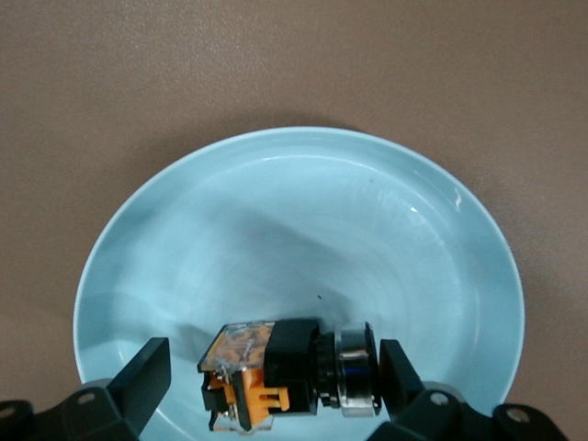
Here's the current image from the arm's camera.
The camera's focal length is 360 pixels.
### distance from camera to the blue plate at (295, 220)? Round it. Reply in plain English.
The camera sees the blue plate at (295, 220) at a depth of 6 inches.

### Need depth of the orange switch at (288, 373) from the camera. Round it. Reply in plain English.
The distance from the camera to the orange switch at (288, 373) comes out to 5 inches.

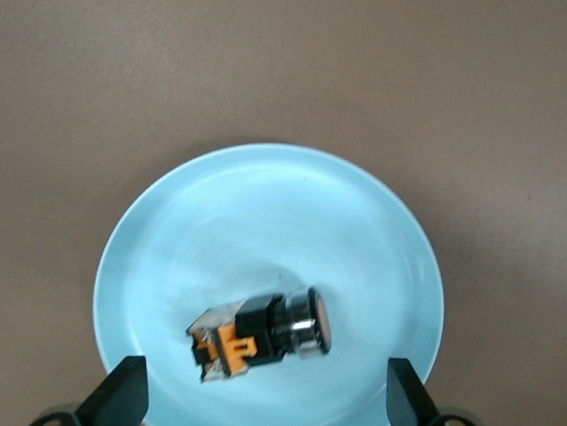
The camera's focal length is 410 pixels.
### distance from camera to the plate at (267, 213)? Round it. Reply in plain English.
The camera sees the plate at (267, 213) at a depth of 9 inches.

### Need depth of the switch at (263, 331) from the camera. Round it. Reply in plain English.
The distance from the camera to the switch at (263, 331) comes out to 8 inches.

